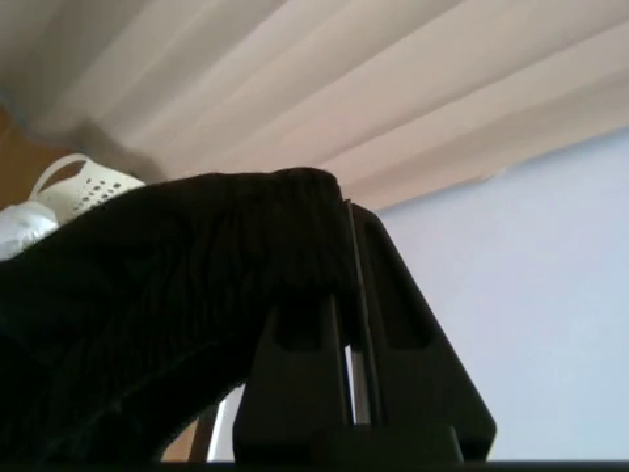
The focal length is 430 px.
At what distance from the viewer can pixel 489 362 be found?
86.8 centimetres

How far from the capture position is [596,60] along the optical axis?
76.9 centimetres

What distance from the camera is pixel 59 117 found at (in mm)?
1153

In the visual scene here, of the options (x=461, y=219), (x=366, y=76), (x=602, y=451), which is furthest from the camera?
(x=461, y=219)

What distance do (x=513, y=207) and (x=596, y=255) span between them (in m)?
0.204

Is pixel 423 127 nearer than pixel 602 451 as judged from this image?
No

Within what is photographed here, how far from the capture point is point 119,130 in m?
1.155

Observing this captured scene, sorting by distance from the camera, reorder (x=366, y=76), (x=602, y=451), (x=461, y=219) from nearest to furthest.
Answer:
(x=602, y=451)
(x=366, y=76)
(x=461, y=219)

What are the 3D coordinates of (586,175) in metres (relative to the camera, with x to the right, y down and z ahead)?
(0.573, -0.129, 0.903)

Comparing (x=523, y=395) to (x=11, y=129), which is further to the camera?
(x=11, y=129)

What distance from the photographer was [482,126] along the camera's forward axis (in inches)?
37.43

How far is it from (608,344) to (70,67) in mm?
1268

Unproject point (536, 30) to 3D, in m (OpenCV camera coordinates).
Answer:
(0.380, -0.351, 0.730)

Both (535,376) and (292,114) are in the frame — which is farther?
(292,114)

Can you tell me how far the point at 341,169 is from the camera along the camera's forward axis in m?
1.165

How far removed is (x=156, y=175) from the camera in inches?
52.31

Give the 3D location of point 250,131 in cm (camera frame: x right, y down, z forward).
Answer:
(-16.1, -26.6, 108.8)

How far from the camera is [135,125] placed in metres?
1.115

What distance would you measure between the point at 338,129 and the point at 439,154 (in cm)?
25.3

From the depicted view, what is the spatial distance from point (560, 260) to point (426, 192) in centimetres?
36.7

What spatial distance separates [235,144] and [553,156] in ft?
2.556

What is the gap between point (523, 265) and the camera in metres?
0.908

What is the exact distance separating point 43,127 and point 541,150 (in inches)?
50.98
